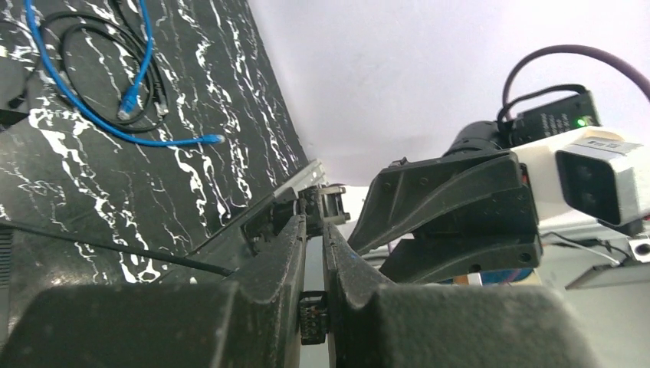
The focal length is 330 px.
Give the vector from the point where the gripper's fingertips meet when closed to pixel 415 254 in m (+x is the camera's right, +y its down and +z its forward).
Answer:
(0.076, 0.033, 0.102)

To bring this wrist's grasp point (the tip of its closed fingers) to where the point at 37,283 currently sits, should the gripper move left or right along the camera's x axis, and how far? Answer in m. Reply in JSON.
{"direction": "left", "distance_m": 0.249}

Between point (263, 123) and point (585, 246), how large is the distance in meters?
0.744

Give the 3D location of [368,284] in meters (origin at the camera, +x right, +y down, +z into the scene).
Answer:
(0.012, 0.023, 0.078)

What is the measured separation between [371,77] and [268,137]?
0.917 ft

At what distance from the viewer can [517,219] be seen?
22.5 cm

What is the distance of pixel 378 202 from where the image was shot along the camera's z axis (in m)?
0.244

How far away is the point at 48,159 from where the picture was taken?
12.64 inches

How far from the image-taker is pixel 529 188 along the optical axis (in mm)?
216

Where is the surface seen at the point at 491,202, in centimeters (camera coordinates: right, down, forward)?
(12.0, 1.1, 22.9)

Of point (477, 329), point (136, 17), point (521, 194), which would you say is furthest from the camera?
point (136, 17)

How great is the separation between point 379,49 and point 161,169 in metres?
0.536

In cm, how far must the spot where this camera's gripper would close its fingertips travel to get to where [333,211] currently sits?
42.3

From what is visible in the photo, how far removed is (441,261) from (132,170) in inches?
14.26

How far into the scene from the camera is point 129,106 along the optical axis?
0.404 m

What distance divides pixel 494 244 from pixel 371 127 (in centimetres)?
61.0

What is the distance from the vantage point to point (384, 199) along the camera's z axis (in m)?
0.244

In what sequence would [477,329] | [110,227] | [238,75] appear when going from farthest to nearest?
[238,75], [110,227], [477,329]

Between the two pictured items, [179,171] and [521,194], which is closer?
[521,194]

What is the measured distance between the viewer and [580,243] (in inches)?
28.12

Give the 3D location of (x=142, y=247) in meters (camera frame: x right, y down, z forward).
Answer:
(-0.208, 0.071, 0.390)

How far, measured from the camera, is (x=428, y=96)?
2.419 ft

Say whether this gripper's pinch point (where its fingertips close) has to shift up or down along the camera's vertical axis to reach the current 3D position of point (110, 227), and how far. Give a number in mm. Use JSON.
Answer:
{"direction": "down", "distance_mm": 26}

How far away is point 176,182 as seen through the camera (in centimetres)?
45.6

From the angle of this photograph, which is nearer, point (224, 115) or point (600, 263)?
point (224, 115)

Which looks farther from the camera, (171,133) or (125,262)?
(171,133)

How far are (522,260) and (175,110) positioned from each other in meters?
0.463
